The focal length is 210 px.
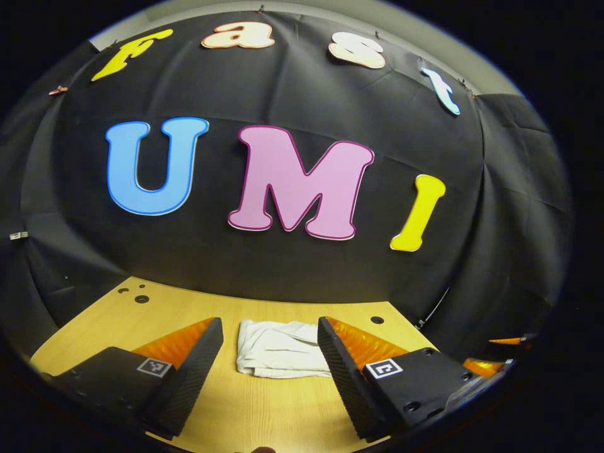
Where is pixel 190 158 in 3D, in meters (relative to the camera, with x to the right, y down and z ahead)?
(-0.266, -0.194, 0.415)

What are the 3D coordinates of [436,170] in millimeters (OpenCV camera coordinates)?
(460, -209, 541)

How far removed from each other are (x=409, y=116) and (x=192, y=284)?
931mm

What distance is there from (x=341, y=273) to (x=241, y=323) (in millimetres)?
352

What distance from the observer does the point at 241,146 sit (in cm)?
43.5

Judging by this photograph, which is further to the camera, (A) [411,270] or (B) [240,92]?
(A) [411,270]

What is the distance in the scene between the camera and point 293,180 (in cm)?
48.5

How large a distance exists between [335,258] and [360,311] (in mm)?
278

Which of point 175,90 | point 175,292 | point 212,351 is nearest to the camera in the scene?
point 212,351

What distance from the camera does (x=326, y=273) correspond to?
2.014 feet

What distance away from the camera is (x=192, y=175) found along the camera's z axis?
0.43 metres

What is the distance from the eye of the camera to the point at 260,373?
327 millimetres

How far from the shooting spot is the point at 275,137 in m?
0.44

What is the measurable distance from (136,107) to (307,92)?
0.48 m

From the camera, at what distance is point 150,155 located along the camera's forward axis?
384 mm

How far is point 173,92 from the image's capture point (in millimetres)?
338

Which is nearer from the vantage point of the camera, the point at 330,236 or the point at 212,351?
the point at 212,351
